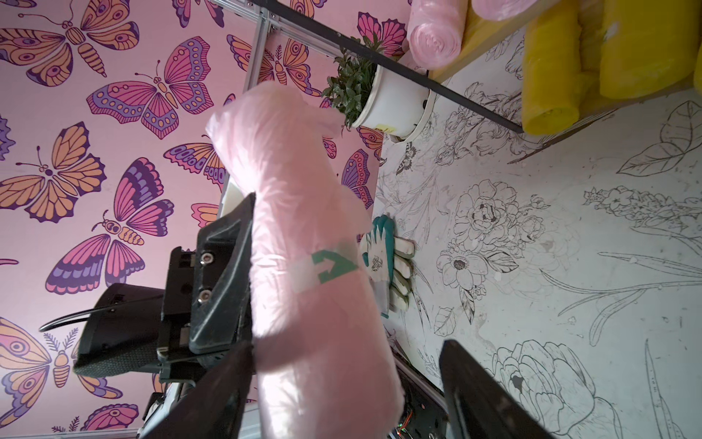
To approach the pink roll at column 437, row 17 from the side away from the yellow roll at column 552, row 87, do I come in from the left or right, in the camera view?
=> left
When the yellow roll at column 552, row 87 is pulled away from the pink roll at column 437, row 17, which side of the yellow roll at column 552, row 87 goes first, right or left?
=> right
